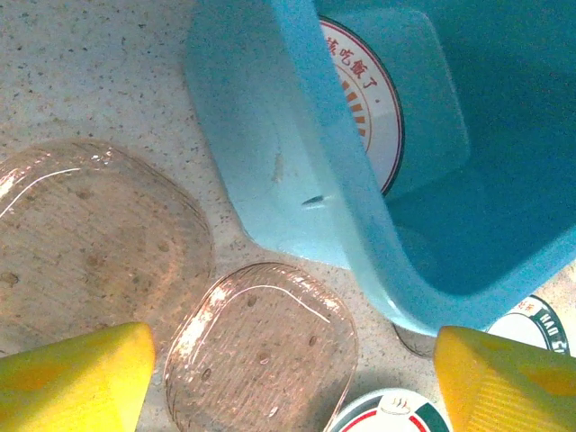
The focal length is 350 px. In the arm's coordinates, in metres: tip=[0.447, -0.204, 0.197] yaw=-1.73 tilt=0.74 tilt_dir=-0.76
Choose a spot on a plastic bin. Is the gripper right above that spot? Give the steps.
Plastic bin: pixel (456, 265)
Going straight down, the gripper lands at: (180, 288)
Gap right in the picture ≈ 0.095 m
Gap up in the picture ≈ 0.019 m
Picture right, in the arm's axes = (cos(yaw), sin(yaw)) = (cos(-1.73), sin(-1.73)) = (-0.159, -0.987)
Picture up, in the arm's axes = (-sin(yaw), cos(yaw)) = (0.987, -0.159)
Move = gap right * picture right + gap up * picture up = 0.095 * (-0.159, -0.987) + 0.019 * (0.987, -0.159) = (0.004, -0.097) m
Goal = tip + move = (0.447, -0.204) + (0.004, -0.097) = (0.451, -0.301) m
Distance to move = sqrt(0.004^2 + (-0.097)^2) = 0.097 m
Lined up (within 0.02 m)? 0.097 >= 0.02, so no
